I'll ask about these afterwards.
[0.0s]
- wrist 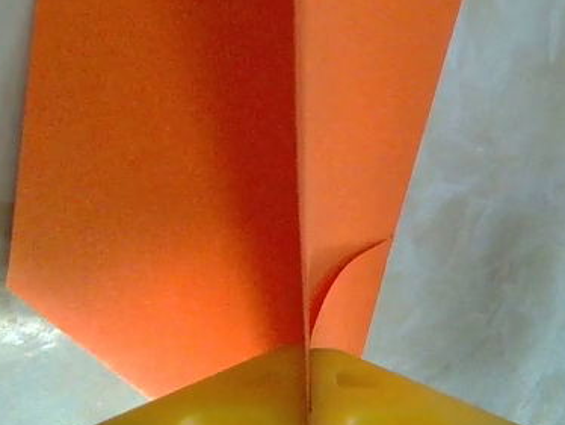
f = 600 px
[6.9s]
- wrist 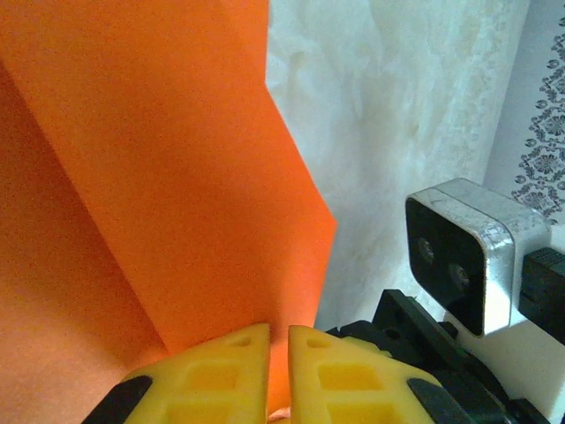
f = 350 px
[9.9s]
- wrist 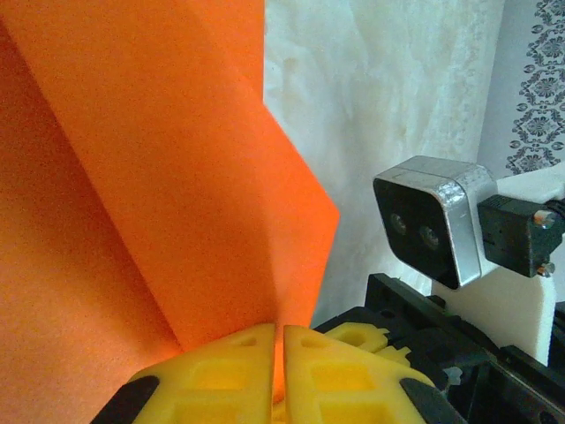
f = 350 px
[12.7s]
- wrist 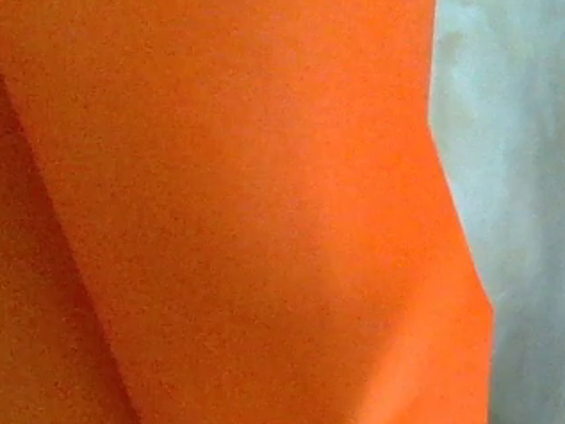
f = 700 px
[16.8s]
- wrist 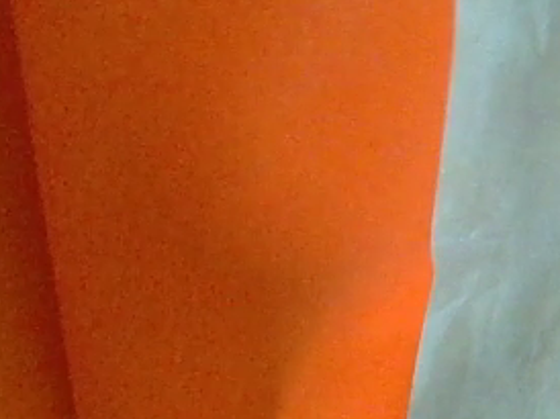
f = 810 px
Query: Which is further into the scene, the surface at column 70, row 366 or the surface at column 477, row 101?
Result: surface at column 477, row 101
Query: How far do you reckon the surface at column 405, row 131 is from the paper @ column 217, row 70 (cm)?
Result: 3.6
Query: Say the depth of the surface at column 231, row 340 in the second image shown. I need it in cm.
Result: 8.0
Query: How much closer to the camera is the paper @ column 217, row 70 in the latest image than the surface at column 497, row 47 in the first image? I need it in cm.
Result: 8.0
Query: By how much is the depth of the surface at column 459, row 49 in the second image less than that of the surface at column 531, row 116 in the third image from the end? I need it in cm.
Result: 29.2
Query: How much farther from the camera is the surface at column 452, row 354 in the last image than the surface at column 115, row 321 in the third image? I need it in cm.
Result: 7.4
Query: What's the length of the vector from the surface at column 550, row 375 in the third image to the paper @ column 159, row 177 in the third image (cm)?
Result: 13.7
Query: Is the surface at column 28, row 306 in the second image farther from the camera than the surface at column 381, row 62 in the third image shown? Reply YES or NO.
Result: NO
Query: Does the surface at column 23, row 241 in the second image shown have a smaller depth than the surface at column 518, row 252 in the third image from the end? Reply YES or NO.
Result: YES
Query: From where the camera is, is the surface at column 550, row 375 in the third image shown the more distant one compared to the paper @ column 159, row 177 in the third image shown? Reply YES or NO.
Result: YES
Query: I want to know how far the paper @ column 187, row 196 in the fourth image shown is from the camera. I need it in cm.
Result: 7.1
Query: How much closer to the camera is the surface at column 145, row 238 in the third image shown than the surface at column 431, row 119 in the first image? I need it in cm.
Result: 7.4
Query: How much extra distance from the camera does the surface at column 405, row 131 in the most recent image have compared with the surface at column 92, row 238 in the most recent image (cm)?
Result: 3.5
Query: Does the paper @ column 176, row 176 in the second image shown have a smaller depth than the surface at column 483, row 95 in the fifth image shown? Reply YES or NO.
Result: YES
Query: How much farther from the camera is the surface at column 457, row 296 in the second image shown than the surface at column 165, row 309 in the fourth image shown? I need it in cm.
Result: 4.7
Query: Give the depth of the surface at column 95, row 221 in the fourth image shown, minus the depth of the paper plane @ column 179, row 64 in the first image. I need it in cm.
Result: -2.9
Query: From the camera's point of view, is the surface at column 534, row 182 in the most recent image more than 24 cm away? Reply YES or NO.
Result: NO
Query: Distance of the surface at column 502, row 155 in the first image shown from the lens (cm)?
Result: 18.3
